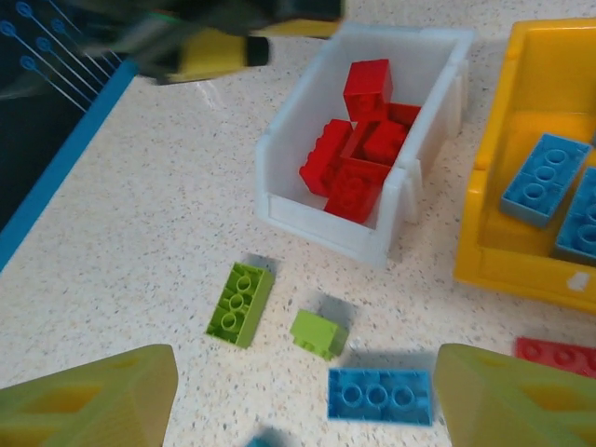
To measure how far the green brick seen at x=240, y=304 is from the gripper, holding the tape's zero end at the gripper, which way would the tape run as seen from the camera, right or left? Left
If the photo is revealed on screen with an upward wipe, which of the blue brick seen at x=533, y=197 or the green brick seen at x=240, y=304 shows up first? The green brick
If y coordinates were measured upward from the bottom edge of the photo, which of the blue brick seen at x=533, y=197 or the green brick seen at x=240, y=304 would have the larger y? The blue brick
